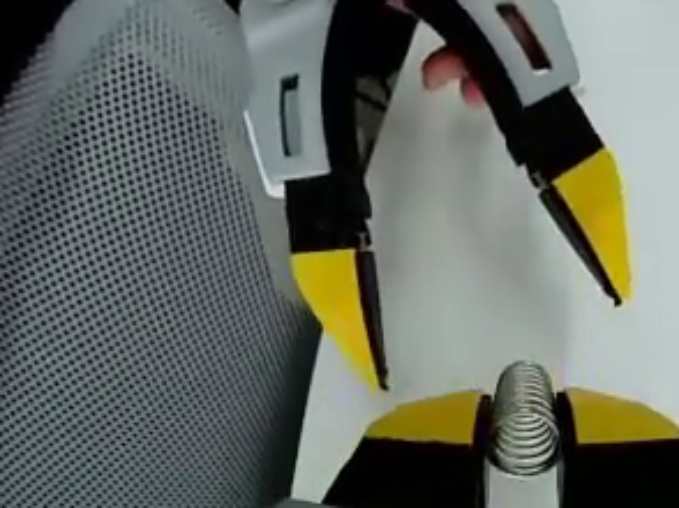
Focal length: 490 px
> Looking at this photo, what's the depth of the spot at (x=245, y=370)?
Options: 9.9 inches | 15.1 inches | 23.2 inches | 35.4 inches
9.9 inches
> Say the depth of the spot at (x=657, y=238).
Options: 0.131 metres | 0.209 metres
0.209 metres
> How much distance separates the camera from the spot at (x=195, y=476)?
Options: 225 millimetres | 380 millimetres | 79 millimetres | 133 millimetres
225 millimetres
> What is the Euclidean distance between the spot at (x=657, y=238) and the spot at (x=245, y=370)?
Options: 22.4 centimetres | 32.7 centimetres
22.4 centimetres
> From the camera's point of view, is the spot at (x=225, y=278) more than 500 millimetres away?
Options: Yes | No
No
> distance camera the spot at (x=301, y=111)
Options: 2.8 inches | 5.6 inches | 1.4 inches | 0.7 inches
5.6 inches
